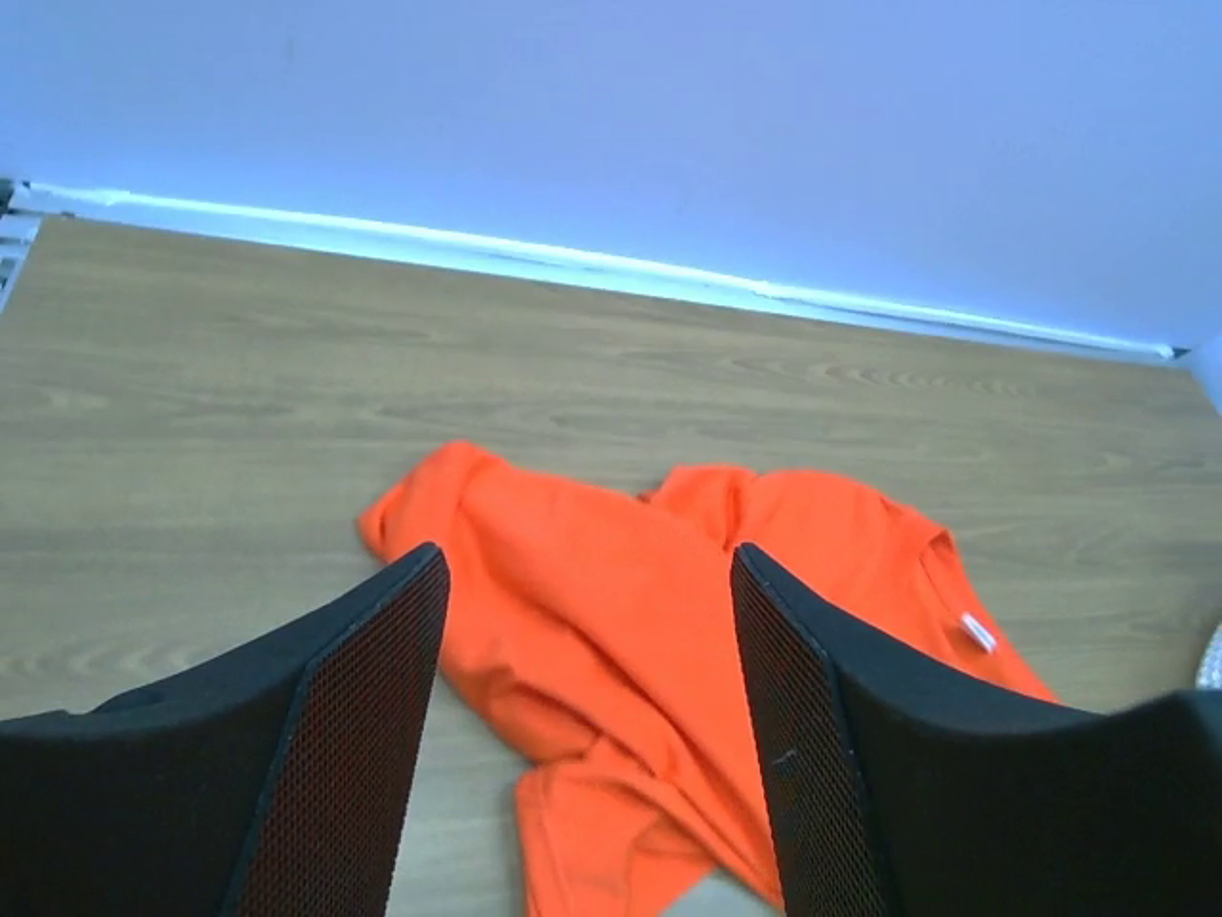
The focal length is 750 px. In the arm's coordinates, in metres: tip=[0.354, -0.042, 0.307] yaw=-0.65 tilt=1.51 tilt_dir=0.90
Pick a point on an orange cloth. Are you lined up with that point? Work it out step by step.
Orange cloth: at (592, 648)
Going straight down, the gripper lands at: (446, 819)
Error right in the picture ≈ 0.068 m
Error up in the picture ≈ 0.087 m
Picture right, in the arm's axes = (cos(yaw), sin(yaw)) = (cos(-0.65), sin(-0.65)) = (0.796, -0.605)
Picture up, in the arm's axes = (-sin(yaw), cos(yaw)) = (0.605, 0.796)
Move = error right * picture right + error up * picture up = 0.068 * (0.796, -0.605) + 0.087 * (0.605, 0.796) = (0.107, 0.028) m
New position = tip + move = (0.354, -0.042) + (0.107, 0.028) = (0.461, -0.014) m
Length of the move = sqrt(0.107^2 + 0.028^2) = 0.111 m
Lined up (within 0.02 m)? 0.111 >= 0.02, so no
